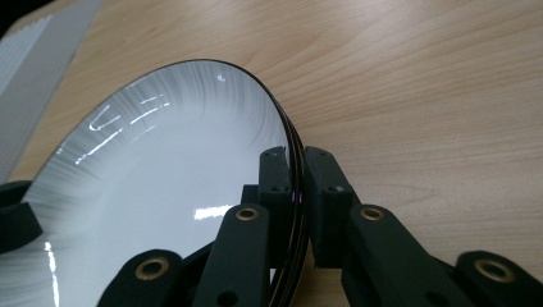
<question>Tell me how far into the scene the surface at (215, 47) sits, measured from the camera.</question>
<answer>0.252 m</answer>
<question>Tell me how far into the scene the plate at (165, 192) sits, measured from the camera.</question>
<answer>0.176 m</answer>
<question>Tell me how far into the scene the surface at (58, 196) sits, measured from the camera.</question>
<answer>0.179 m</answer>
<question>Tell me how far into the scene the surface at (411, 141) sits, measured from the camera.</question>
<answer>0.144 m</answer>
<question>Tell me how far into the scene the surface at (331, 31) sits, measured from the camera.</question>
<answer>0.204 m</answer>
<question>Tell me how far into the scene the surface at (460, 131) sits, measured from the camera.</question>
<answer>0.136 m</answer>
